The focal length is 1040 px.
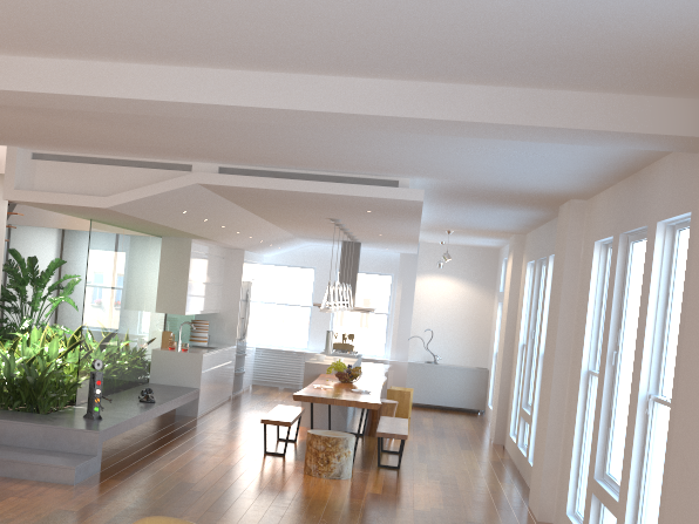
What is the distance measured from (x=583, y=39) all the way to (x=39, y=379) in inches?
271

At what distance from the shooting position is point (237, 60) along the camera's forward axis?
4899 mm

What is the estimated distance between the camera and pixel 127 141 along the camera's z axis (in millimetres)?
7464

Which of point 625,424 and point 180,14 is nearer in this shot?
point 180,14

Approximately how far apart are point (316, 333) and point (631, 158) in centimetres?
1214

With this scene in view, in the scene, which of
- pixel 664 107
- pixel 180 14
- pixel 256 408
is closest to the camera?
pixel 180 14

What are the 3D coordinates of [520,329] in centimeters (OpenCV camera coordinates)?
(208, 84, 1298)

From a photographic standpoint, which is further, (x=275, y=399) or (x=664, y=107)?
(x=275, y=399)

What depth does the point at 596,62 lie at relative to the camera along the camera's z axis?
14.5ft

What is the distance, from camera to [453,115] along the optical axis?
505 cm

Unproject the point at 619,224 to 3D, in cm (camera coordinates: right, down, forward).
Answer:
(183, -25, 731)

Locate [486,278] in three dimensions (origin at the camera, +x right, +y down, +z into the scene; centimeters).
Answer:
(224, 28, 1748)

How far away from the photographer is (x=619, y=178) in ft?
24.0

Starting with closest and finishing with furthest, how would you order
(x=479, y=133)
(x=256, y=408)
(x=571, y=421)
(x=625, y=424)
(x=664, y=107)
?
(x=664, y=107) < (x=479, y=133) < (x=625, y=424) < (x=571, y=421) < (x=256, y=408)

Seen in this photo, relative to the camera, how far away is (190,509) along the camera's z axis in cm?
779

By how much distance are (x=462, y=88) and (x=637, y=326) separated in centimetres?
216

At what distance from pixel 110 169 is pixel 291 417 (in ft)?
12.2

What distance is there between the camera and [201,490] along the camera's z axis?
8.54 metres

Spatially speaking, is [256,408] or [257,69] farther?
[256,408]

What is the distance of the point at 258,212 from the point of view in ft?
36.4

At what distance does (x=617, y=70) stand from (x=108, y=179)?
501 cm

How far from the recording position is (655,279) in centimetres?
617

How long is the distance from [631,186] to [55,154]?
14.9 ft
